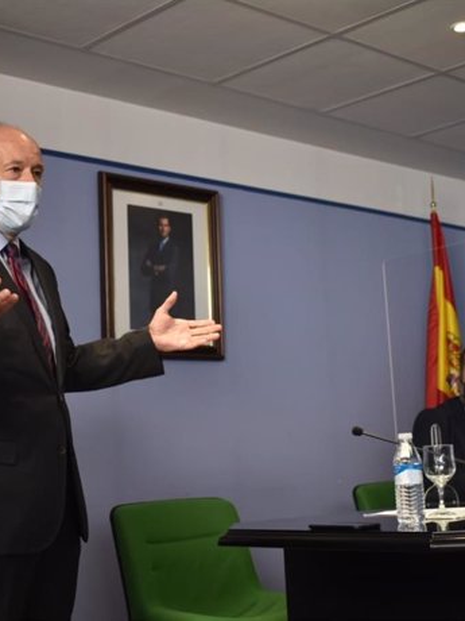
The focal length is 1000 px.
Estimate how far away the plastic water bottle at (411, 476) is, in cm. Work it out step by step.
Edge pixels: (405, 432), (411, 531)
True size ~ 25.5 cm
Apparent size = sqrt((411 - 405)**2 + (531 - 432)**2) = 99 px
Distance from the camera = focal length * true size / apparent size = 1000 * 25.5 / 99 = 257.6 cm
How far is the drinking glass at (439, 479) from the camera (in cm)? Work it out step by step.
Edge pixels: (438, 444), (441, 513)
True size ~ 19.1 cm
Apparent size = sqrt((441 - 438)**2 + (513 - 444)**2) = 69 px
Distance from the camera = focal length * true size / apparent size = 1000 * 19.1 / 69 = 276.8 cm
